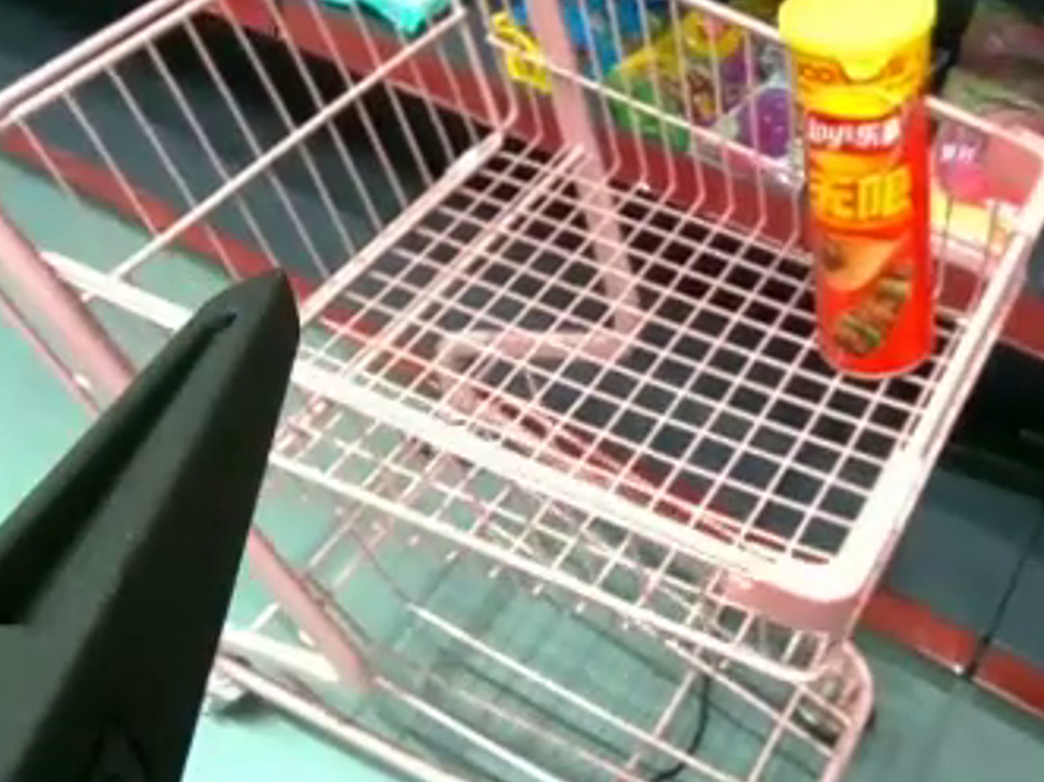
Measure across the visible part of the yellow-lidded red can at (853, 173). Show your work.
Real span ≈ 5.8 cm
Edge pixels: (805, 173), (928, 173)
Apparent span = 928 − 805 = 123 px
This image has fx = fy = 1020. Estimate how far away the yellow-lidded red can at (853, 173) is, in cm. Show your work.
Distance = focal length × real span / apparent span = 1020 × 5.8 / 123 = 48.1 cm
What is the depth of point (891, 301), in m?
0.528
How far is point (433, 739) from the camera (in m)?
1.029
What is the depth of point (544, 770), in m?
1.005
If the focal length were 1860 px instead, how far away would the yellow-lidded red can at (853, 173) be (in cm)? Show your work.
Distance = focal length × real span / apparent span = 1860 × 5.8 / 123 = 87.7 cm
